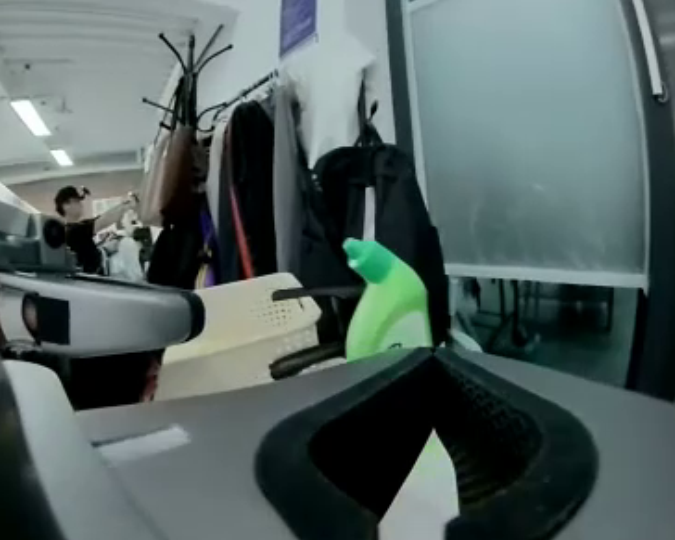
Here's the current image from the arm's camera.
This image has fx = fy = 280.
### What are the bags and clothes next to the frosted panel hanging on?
a coat rack

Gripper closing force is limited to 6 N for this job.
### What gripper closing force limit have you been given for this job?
6 N

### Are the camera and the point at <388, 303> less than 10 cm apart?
no

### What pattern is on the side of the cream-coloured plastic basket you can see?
rows of small holes

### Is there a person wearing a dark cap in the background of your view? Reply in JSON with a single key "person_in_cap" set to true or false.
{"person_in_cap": true}

